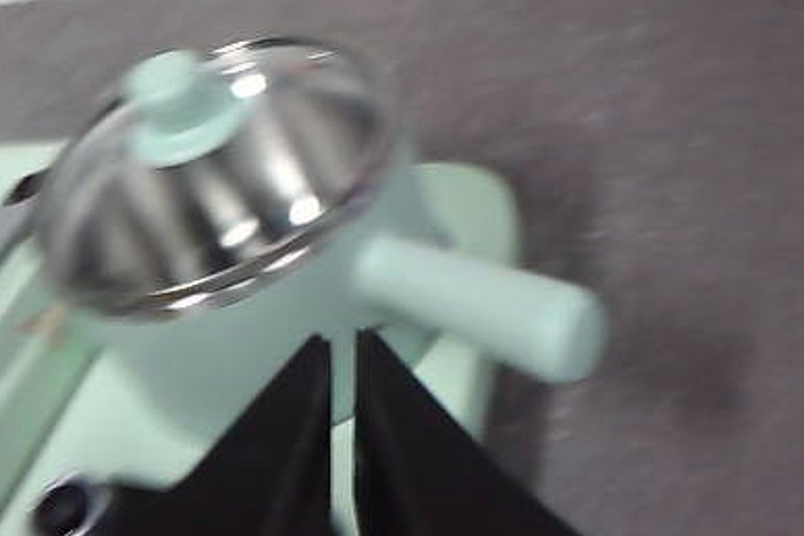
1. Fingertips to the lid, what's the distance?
The lid is 0.254 m away.
